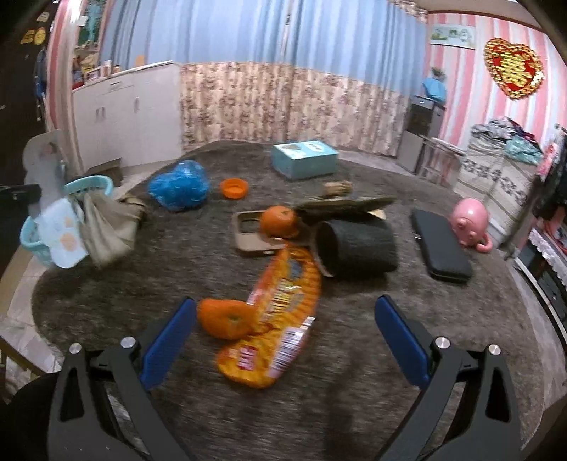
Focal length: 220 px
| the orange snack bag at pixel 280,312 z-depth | 175 mm. |
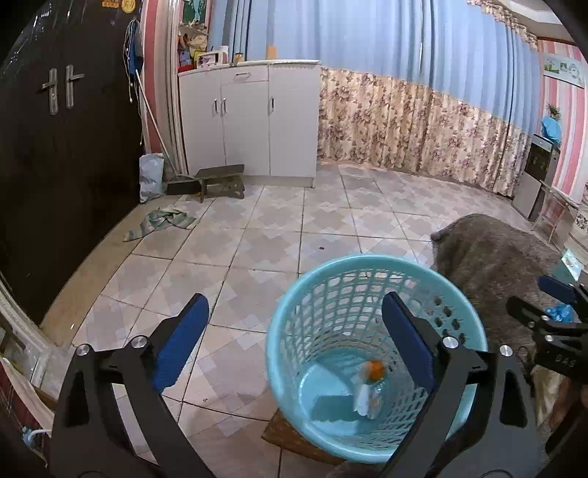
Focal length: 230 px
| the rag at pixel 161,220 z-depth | 1225 mm. |
